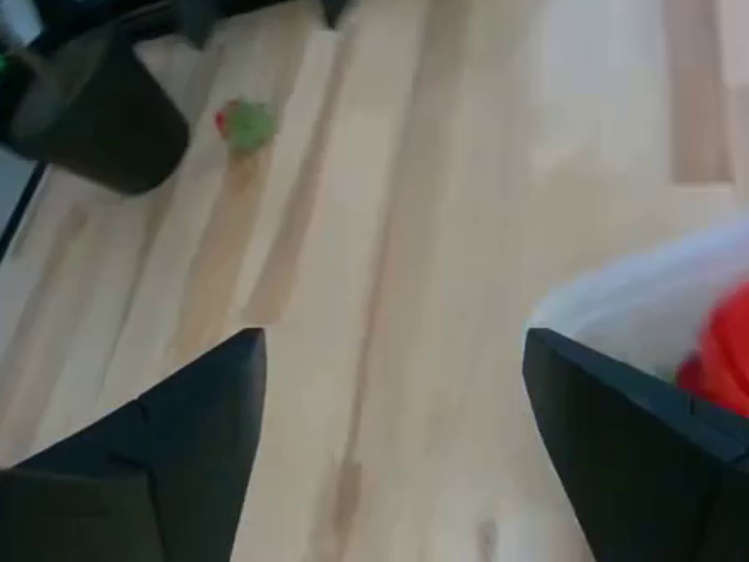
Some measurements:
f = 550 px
how much distance between gripper fingers and the spot @ 96,119
Answer: Roughly 33.3 cm.
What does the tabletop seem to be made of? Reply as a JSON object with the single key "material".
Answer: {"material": "wood"}
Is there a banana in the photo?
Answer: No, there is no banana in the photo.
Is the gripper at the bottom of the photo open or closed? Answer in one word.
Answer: Open
